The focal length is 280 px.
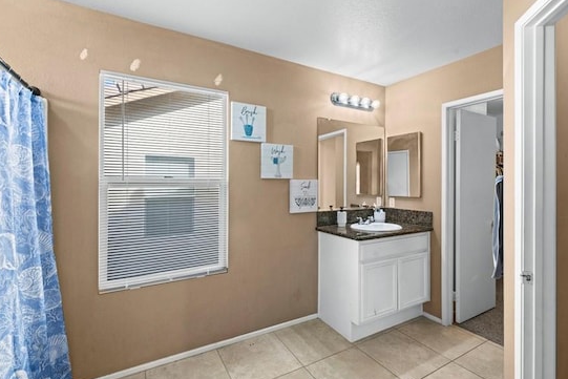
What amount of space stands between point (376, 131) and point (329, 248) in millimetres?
1509

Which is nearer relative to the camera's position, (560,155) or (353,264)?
(560,155)

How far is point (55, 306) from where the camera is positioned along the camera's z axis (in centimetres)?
175

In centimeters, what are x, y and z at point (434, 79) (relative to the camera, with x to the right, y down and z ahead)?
(154, -112, 281)

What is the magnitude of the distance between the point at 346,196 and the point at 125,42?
94.3 inches

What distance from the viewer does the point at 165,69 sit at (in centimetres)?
219

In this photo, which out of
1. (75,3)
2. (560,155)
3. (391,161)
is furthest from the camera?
(391,161)

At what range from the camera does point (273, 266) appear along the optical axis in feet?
8.65

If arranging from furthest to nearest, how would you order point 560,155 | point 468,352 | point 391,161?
point 391,161 > point 468,352 > point 560,155

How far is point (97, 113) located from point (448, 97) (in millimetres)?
3013

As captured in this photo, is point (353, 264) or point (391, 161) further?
point (391, 161)

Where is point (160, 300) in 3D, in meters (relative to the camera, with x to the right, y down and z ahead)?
(-0.94, 0.85, 2.18)

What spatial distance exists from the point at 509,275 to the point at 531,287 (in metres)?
0.09

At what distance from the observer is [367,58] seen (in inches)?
102

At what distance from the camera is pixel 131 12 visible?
1966 millimetres

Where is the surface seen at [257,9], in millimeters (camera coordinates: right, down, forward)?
(-175, -1225, 1912)

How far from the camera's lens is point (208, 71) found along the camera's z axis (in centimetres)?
234

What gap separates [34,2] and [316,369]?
3.10 meters

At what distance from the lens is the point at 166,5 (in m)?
1.89

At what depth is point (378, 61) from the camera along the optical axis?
2.66 m

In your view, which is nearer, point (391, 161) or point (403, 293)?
point (403, 293)

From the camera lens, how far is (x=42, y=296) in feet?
5.05

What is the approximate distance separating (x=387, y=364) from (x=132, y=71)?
290 centimetres
